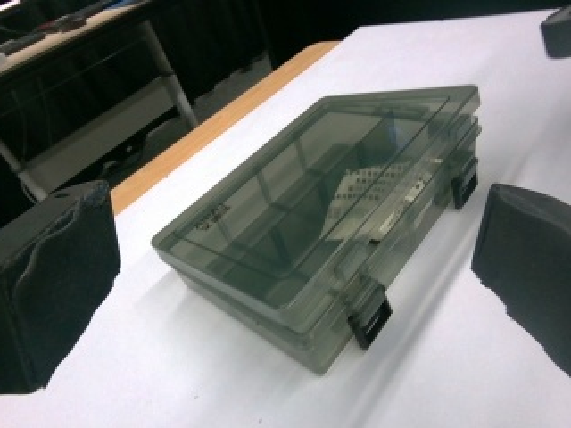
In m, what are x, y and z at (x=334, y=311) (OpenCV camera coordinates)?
(0.023, 0.046, 0.186)

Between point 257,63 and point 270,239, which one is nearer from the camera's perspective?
point 270,239

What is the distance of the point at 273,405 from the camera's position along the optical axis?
19.7 centimetres

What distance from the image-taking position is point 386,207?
201mm

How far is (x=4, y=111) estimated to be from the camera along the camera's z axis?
1495 mm

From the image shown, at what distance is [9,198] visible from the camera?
1754mm

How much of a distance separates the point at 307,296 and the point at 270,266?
7.7 centimetres

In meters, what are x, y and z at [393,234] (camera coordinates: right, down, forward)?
(0.058, 0.011, 0.213)

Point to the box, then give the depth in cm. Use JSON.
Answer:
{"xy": [318, 222], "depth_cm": 27.2}

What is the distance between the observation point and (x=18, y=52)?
1.078m

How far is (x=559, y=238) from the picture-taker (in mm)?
72

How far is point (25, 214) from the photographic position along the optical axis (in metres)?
0.076

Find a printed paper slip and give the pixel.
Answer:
(375, 202)

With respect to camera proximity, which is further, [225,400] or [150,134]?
[150,134]

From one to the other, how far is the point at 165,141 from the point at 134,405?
2.067 m

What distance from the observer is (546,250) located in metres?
0.075

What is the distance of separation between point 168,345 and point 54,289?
19.0 cm

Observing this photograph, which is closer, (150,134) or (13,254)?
(13,254)

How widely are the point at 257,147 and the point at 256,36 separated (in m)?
2.552
